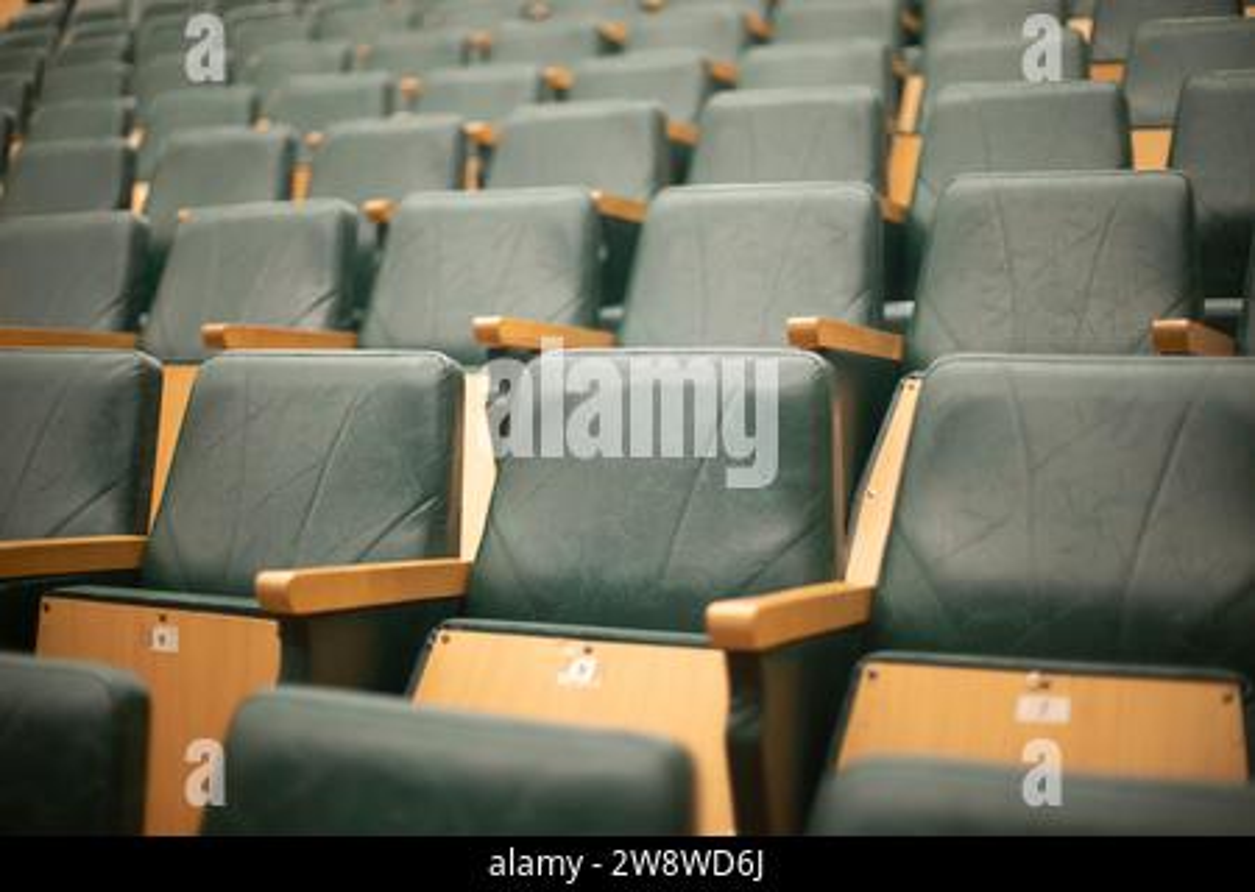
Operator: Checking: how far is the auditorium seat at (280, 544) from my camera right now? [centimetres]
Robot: 323.7
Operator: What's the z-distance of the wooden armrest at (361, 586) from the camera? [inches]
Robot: 114.9
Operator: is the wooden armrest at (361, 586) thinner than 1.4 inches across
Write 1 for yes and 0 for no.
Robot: 0
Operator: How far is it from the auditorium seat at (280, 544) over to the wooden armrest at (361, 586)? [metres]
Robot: 0.355
